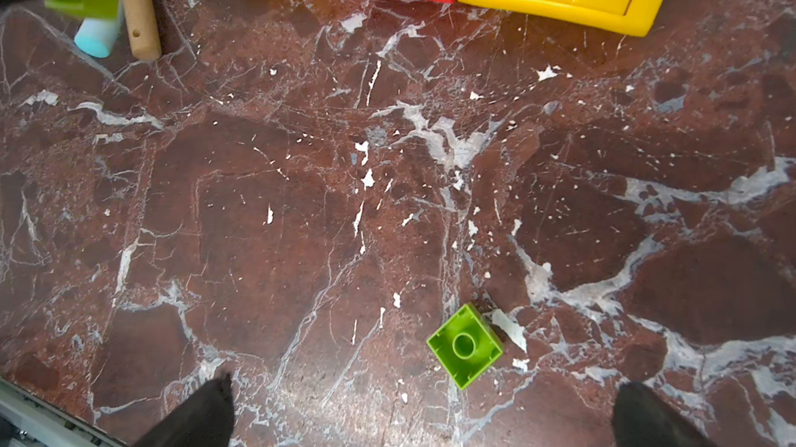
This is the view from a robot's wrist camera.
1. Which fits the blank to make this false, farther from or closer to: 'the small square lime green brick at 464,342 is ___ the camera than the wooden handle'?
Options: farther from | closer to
farther from
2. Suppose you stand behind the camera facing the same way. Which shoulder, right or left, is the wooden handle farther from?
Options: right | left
right
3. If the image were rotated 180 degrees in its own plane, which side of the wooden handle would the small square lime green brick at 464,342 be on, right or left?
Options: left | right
left
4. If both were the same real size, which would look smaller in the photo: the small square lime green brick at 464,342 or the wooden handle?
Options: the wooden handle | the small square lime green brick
the wooden handle
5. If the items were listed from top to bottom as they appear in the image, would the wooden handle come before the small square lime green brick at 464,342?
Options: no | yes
yes
